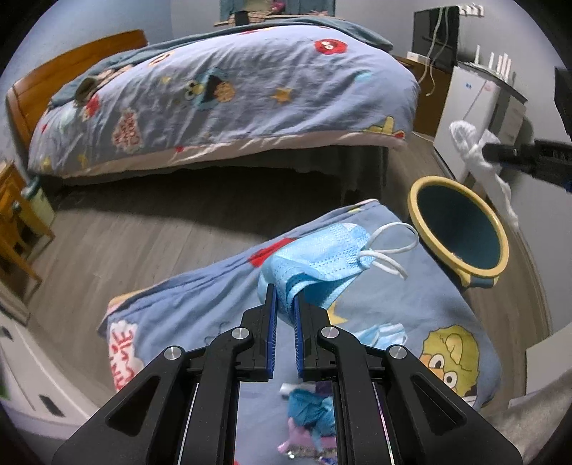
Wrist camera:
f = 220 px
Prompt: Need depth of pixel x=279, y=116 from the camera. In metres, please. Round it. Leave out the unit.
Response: 0.44

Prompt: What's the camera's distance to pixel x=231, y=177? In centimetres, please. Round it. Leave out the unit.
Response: 81

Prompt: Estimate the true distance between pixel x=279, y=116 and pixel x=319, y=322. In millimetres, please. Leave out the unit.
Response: 466

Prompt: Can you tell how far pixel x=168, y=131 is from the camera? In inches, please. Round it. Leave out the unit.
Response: 20

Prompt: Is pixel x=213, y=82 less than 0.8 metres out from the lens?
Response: yes

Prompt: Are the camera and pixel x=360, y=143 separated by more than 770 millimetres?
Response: no

